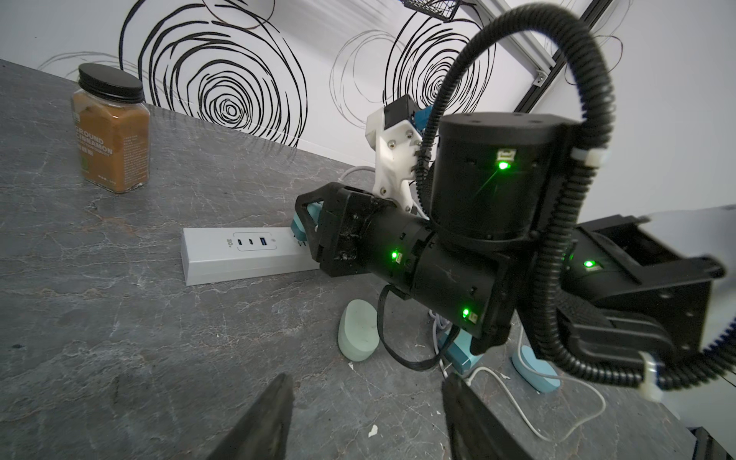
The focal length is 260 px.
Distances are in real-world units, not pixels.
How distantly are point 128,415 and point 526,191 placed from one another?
25.9cm

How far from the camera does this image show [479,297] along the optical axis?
0.138 meters

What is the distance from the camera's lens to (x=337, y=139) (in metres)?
0.649

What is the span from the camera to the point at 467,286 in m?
0.143

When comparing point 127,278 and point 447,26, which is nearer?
point 127,278

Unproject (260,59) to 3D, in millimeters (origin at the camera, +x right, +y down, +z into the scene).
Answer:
(-202, -311, 494)

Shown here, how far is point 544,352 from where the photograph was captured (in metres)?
0.124

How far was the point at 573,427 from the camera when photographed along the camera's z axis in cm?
33.3

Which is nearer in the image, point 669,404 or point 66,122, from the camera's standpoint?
point 66,122

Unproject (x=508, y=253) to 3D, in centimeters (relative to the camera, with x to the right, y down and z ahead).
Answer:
(7.1, 1.0, 12.8)

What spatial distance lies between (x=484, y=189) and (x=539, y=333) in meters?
0.068

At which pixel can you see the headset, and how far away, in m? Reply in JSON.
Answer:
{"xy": [359, 334], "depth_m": 0.256}

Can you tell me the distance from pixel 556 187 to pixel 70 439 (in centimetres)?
28.4

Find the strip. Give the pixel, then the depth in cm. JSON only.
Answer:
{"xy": [238, 255], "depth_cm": 24.9}

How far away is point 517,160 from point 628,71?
837 mm

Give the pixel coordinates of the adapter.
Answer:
[298,230]

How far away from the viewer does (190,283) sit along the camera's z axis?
0.236m

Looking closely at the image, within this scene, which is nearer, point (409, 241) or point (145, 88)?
point (409, 241)

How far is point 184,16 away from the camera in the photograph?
0.418m

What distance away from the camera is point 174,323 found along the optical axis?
0.692ft
